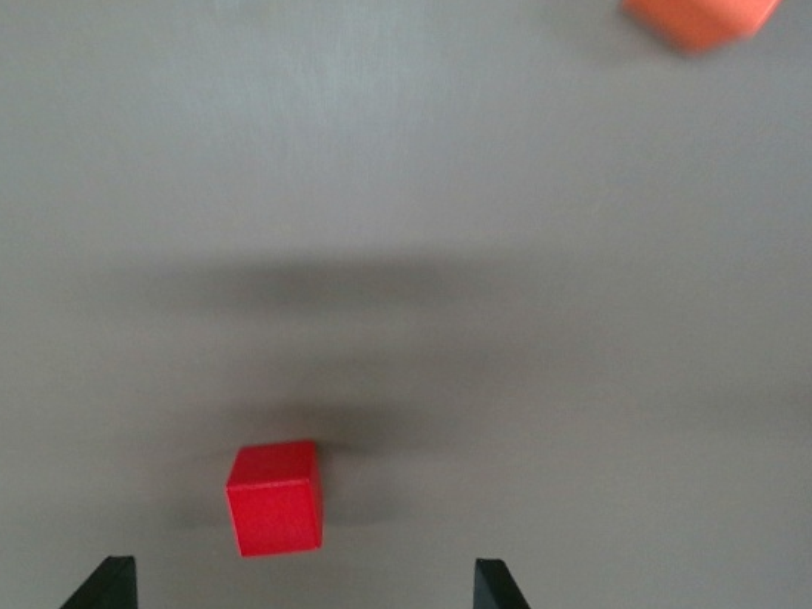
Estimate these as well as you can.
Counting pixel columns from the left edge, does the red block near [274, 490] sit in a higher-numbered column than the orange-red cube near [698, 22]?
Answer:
no
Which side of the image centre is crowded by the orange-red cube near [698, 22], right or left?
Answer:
right
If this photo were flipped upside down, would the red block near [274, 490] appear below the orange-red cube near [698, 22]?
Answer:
no
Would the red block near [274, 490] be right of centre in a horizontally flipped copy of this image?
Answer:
yes
